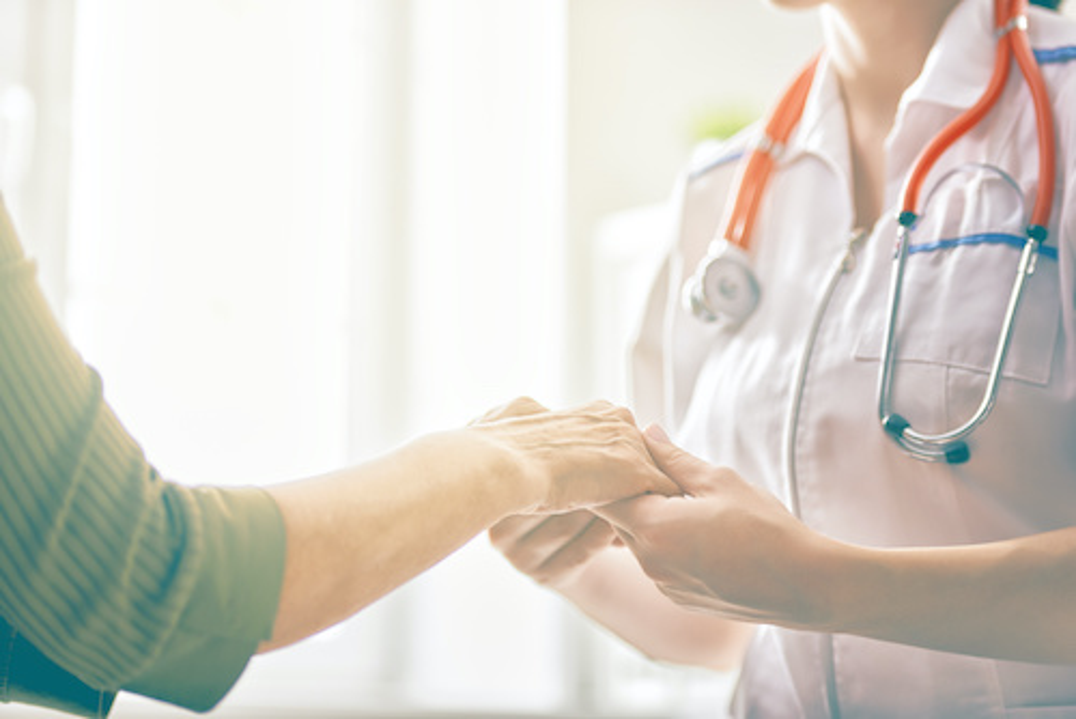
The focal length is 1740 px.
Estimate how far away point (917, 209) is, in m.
1.019
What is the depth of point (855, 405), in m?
1.007
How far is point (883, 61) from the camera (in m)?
1.114
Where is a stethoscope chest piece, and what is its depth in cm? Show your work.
Pixel: (721, 285)
Opposite edges: (713, 321), (732, 244)
Span in pixels = √((732 − 713)² + (321 − 244)²) = 79 px
Real span ≈ 5.0 cm
Distance = focal length × real span / span in pixels = 1740 × 5.0 / 79 = 110.1 cm
